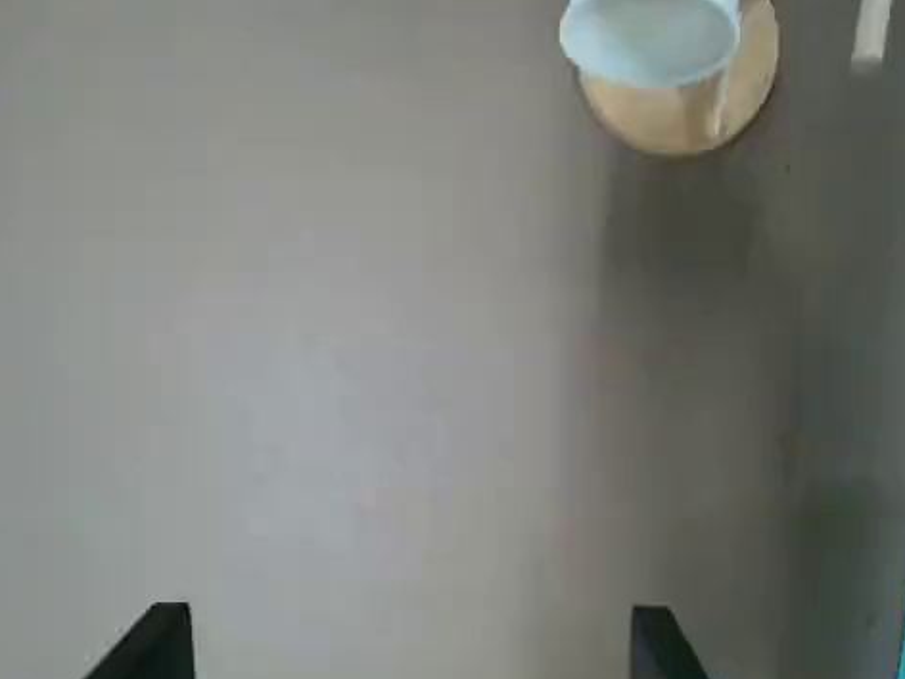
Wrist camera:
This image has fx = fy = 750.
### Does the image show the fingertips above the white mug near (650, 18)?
No.

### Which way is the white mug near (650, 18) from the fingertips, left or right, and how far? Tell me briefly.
From here, 10 centimeters right.

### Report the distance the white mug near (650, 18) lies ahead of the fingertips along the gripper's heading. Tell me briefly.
Approximately 24 centimeters.

